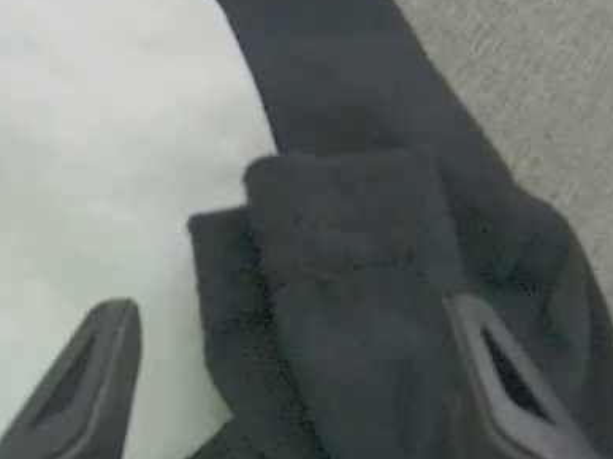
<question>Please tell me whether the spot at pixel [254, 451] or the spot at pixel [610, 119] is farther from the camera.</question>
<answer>The more distant is the spot at pixel [610, 119].</answer>
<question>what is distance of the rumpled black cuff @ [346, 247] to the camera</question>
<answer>Estimated at 0.150 m.</answer>
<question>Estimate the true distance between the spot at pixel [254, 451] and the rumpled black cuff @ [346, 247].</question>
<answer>About 0.042 m.</answer>
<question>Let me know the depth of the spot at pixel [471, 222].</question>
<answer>0.169 m from the camera.</answer>
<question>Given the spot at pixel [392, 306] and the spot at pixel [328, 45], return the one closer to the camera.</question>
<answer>The spot at pixel [392, 306] sits closer.</answer>
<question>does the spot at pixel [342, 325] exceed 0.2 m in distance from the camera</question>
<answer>No</answer>
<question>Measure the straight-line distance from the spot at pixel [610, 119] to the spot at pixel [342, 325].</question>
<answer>approx 0.098 m</answer>
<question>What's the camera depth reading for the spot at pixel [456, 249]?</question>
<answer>Roughly 0.158 m.</answer>
